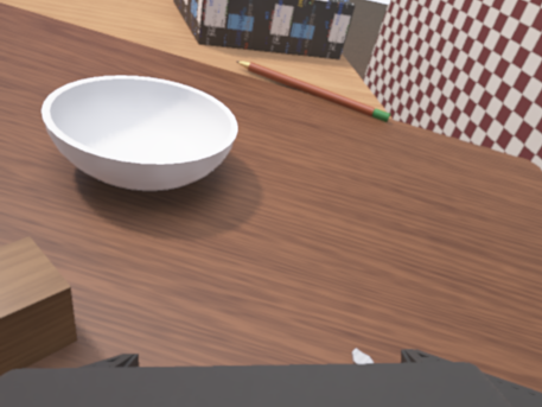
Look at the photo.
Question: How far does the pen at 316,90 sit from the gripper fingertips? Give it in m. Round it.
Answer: 0.30m

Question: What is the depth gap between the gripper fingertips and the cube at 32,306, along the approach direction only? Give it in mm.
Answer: 6mm

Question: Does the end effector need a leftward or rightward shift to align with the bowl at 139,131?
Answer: left

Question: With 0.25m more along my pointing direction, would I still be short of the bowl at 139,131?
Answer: no

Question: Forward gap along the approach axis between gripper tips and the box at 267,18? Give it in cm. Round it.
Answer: 33cm

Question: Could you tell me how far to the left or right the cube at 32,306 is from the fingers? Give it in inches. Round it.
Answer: 3in left

